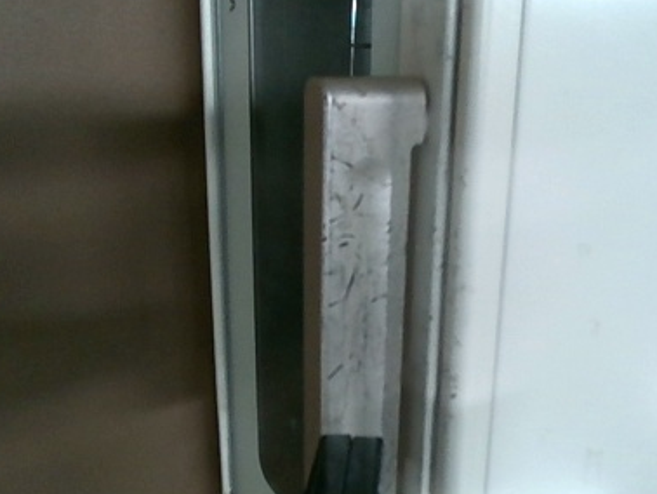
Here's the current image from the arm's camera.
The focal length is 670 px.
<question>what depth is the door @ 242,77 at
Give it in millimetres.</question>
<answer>270 millimetres</answer>
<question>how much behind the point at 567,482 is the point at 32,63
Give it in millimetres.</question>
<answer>89 millimetres</answer>
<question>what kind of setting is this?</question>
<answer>it looks like a close view of the edge of a door or appliance, with a brown surface on one side and a white panel on the other.</answer>
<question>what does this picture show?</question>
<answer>a close-up of a scuffed, silvery-grey vertical handle next to a pale frame, with dark gripper tips at the bottom edge.</answer>
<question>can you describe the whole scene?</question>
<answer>a worn metallic-looking handle with lots of dark scratches stands upright in the middle, in front of a dark strip with a light border. there's a plain brown surface on the left and a smooth white panel on the right. the dark tips of a gripper poke in at the bottom.</answer>
